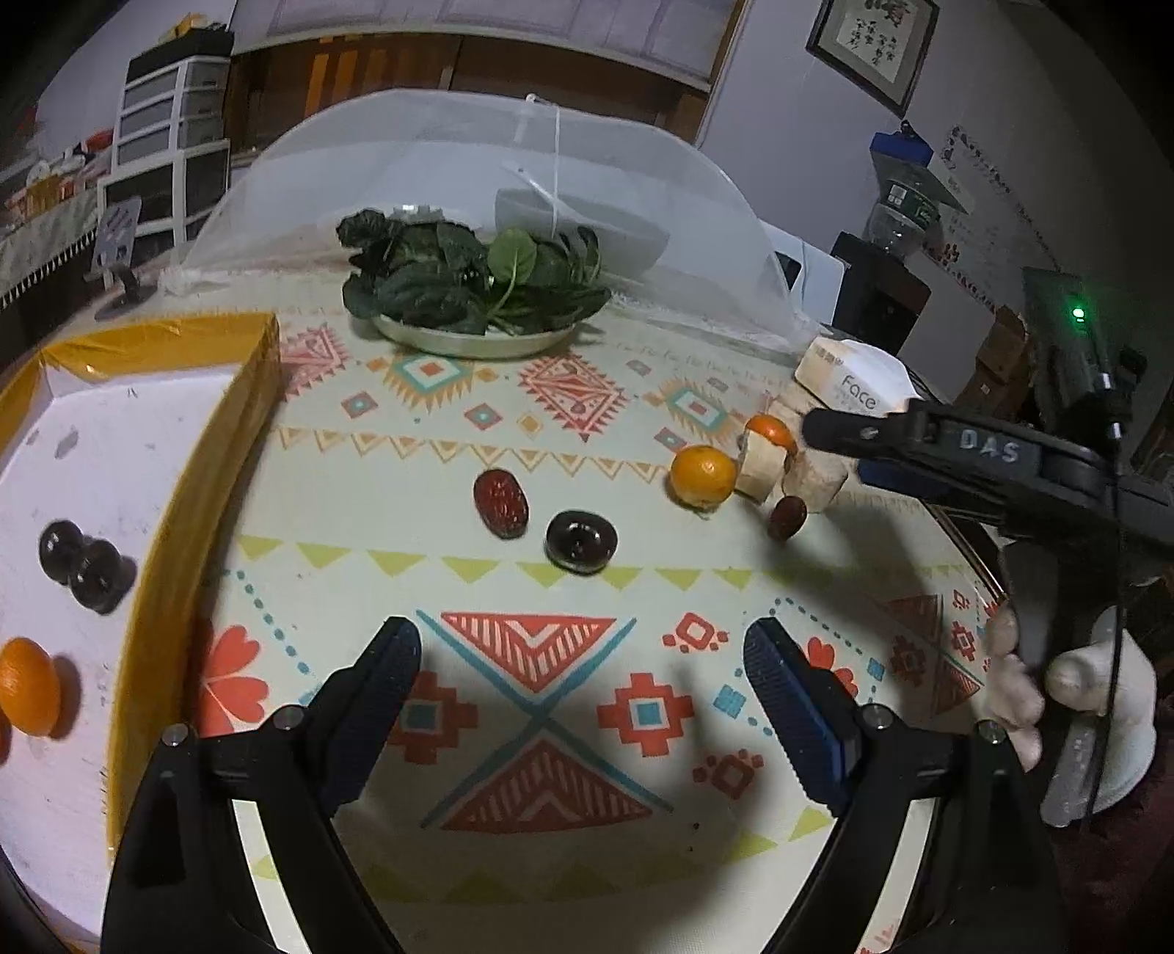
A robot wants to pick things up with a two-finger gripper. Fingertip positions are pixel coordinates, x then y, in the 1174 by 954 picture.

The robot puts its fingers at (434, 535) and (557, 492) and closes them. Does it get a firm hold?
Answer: Yes

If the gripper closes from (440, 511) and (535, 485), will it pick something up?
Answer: Yes

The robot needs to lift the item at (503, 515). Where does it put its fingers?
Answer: [[456, 525], [539, 499]]

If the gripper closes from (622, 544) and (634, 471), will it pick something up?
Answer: No

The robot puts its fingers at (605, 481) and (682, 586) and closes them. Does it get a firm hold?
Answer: No

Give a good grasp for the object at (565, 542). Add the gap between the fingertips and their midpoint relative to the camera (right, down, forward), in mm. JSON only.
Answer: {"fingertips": [[569, 622], [574, 495]], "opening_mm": 67, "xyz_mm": [-5, 23, 188]}

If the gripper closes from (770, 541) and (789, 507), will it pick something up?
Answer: Yes

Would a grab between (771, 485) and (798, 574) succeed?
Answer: No

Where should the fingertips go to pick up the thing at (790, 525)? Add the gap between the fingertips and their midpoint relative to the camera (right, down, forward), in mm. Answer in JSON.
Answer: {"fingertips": [[754, 520], [809, 529]], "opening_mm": 42, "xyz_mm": [114, 16, 240]}

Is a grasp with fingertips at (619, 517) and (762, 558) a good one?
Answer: No

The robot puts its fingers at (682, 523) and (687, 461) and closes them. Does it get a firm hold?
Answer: Yes

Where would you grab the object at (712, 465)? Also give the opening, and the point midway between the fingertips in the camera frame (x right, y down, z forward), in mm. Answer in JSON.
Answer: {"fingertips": [[641, 478], [743, 509]], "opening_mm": 60, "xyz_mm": [58, -1, 232]}

